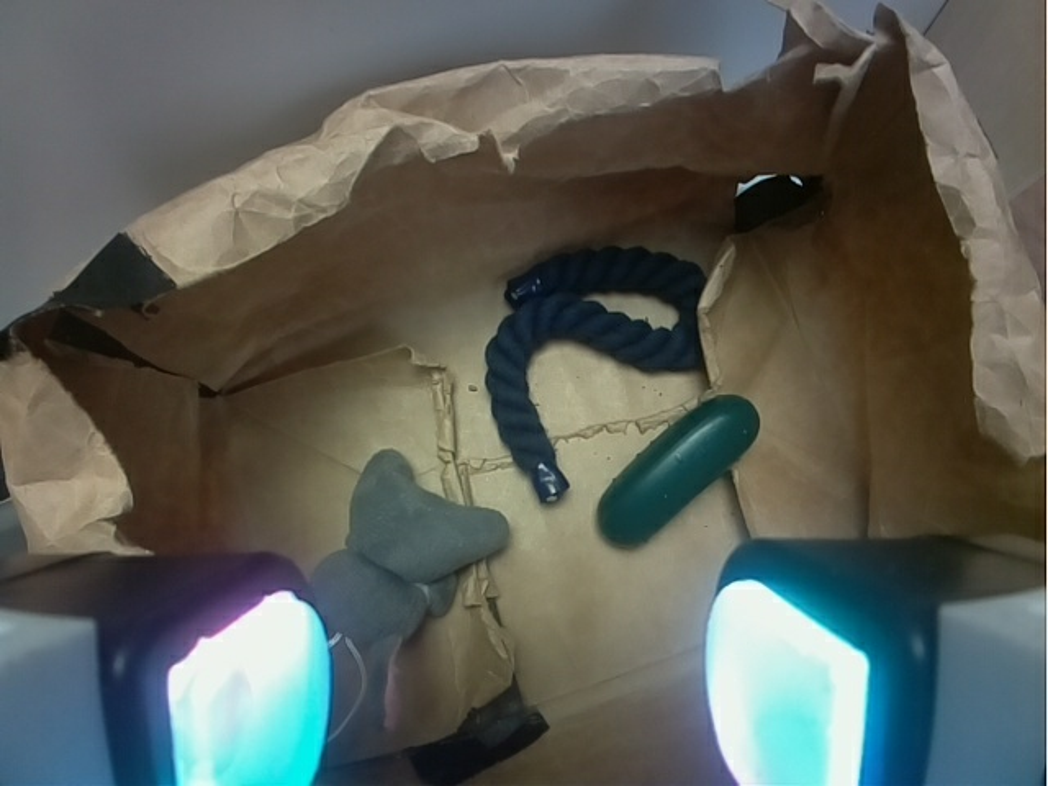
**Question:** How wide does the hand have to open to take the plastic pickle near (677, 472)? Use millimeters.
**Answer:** 25 millimeters

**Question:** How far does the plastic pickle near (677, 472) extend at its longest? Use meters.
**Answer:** 0.072 meters end to end.

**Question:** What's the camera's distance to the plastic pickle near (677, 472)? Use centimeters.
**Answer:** Its depth is about 19.2 centimeters.

